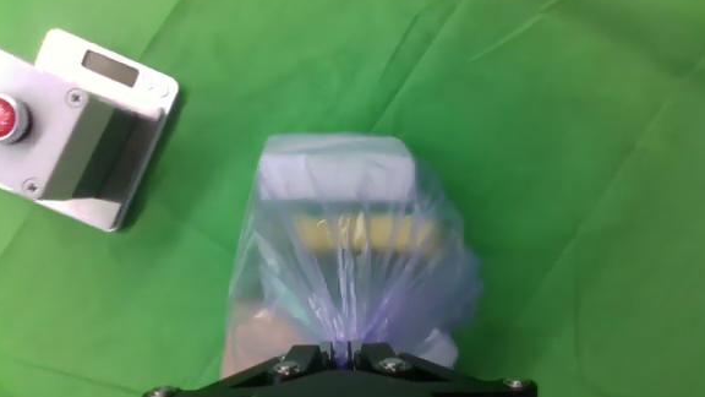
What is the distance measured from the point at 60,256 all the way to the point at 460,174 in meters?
0.337

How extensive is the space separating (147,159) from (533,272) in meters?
0.331

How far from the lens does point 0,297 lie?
45.6 centimetres

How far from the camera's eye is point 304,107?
45.7 centimetres

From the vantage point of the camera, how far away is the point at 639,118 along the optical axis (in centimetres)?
46.1

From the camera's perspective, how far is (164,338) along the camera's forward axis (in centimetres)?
46.0

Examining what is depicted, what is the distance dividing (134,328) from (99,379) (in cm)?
5.0

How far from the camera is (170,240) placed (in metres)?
0.458

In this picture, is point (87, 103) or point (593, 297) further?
point (593, 297)

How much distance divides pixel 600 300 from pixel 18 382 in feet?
1.601

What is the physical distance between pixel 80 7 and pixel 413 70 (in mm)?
275

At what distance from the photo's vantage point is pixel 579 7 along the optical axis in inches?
18.02

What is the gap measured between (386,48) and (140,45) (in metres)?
0.201

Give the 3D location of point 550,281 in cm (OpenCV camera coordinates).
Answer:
(16.5, 6.9, 46.5)

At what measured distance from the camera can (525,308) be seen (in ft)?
1.526

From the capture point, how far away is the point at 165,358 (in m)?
0.460

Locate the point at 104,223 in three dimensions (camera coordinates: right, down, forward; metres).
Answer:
(-0.199, 0.020, 0.444)

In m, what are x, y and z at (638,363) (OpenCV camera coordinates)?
(0.240, 0.138, 0.468)

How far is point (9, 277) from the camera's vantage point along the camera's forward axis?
456mm

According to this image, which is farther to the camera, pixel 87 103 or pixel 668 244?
pixel 668 244
